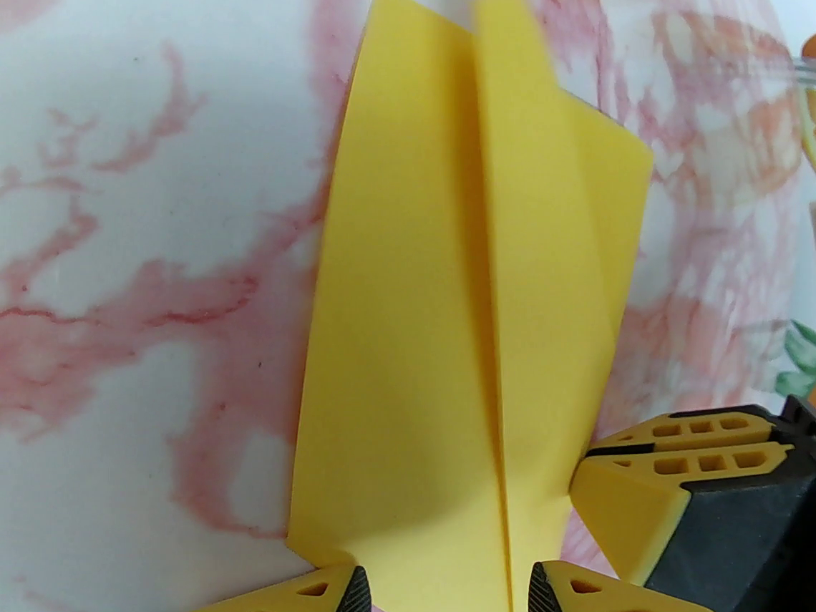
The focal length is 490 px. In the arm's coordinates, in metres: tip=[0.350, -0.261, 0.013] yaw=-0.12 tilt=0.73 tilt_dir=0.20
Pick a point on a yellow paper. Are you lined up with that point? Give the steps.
Yellow paper: pixel (434, 468)
Spot straight below the gripper: (397, 552)
Error right in the image ≈ 0.010 m
Error up in the image ≈ 0.018 m
Image right, in the arm's axes = (cos(yaw), sin(yaw)) = (cos(-0.12), sin(-0.12)) = (0.993, -0.120)
Image up, in the arm's axes = (-sin(yaw), cos(yaw)) = (0.120, 0.993)
Move = error right * image right + error up * image up = 0.010 * (0.993, -0.120) + 0.018 * (0.120, 0.993) = (0.012, 0.017) m
New position = tip + move = (0.350, -0.261) + (0.012, 0.017) = (0.362, -0.244) m
Distance to move = sqrt(0.012^2 + 0.017^2) = 0.021 m
Lined up (within 0.02 m)? 0.021 >= 0.02, so no
